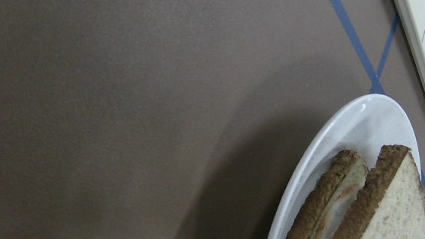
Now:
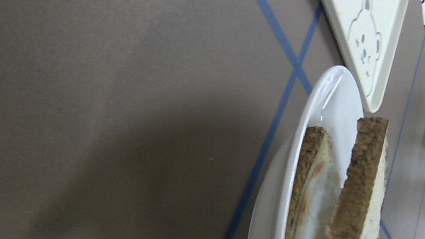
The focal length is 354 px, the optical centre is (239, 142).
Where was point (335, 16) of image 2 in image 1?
[413, 28]
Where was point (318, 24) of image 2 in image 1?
[395, 36]
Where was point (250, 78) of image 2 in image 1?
[337, 99]
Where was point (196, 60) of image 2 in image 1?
[295, 89]
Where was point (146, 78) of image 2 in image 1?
[257, 112]
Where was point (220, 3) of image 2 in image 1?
[315, 33]
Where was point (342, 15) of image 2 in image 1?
[417, 24]
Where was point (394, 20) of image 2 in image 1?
out of view
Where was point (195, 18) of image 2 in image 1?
[295, 51]
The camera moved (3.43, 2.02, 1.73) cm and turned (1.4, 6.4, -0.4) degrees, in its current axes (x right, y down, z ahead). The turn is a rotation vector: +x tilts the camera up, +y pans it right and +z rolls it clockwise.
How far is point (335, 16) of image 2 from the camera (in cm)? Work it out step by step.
Match in image 1: (413, 28)
Lens distortion: small
Without the rotation = (413, 28) rotated by (-1.4, -6.4, 0.4) degrees = (366, 44)
Parallax in x = 366 - 335 = 31 px
Pixels from centre = 366 - 239 = 127 px
Depth = (focal length · move right - pixels from centre · move ahead) / parallax = (354 · 3.43 - 127 · 1.73) / 31 = (1214.22 - 219.71) / 31 = 994.51 / 31 = 32.1 cm
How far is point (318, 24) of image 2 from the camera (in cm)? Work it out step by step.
Match in image 1: (395, 36)
Lens distortion: small
Without the rotation = (395, 36) rotated by (-1.4, -6.4, 0.4) degrees = (350, 50)
Parallax in x = 350 - 318 = 32 px
Pixels from centre = 350 - 239 = 111 px
Depth = (focal length · move right - pixels from centre · move ahead) / parallax = (354 · 3.43 - 111 · 1.73) / 32 = (1214.22 - 192.03) / 32 = 1022.19 / 32 = 31.9 cm
